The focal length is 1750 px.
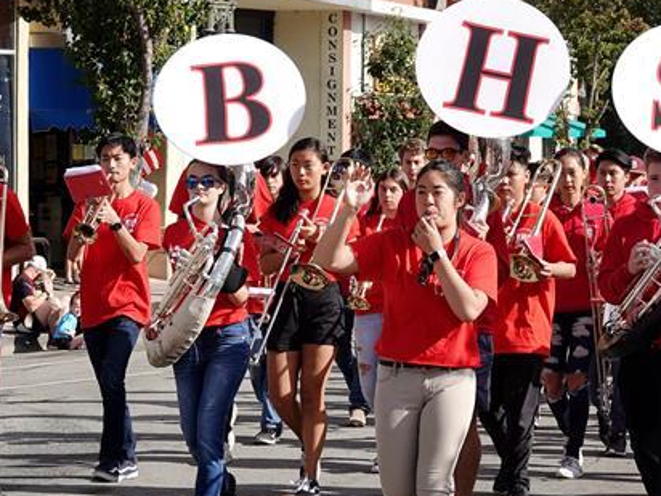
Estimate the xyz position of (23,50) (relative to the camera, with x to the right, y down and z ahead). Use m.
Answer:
(-4.26, -2.75, 24.68)

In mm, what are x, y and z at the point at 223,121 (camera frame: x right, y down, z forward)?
(-515, -614, 8514)

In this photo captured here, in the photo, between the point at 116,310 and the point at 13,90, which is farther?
the point at 13,90

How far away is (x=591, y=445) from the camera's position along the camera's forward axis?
37.3 feet

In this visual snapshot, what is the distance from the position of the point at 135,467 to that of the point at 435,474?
381cm

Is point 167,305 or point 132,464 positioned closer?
point 167,305

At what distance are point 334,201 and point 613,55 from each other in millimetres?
28006

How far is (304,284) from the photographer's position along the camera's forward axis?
917 cm

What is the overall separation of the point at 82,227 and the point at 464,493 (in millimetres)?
2340

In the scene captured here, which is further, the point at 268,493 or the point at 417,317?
the point at 268,493

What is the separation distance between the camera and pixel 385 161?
3059cm

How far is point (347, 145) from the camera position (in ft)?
109

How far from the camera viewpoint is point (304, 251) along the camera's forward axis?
374 inches

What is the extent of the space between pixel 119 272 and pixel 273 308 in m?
0.87

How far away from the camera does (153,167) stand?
9.80 metres

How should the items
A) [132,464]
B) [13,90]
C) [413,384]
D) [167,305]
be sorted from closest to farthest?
[413,384], [167,305], [132,464], [13,90]

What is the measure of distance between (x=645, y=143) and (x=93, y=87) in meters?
14.7

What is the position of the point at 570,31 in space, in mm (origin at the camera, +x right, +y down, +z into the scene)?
(4944, -4475, 35781)

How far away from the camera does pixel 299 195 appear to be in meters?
9.71

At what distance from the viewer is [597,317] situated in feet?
27.0

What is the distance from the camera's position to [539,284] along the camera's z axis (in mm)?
8852

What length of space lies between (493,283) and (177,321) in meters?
1.79

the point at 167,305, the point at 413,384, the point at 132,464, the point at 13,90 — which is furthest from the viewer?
the point at 13,90
